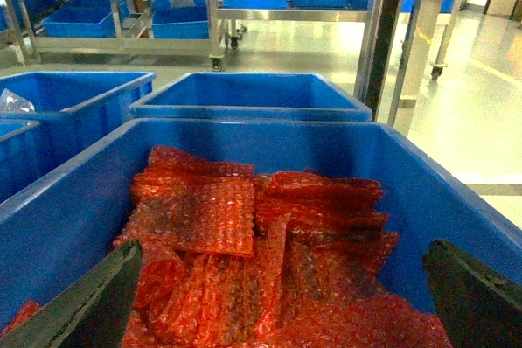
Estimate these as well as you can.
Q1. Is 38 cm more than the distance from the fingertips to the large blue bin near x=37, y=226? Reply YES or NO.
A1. YES

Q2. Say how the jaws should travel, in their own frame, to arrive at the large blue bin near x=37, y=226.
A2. 16.9 cm left, 9.7 cm down and 12.7 cm forward

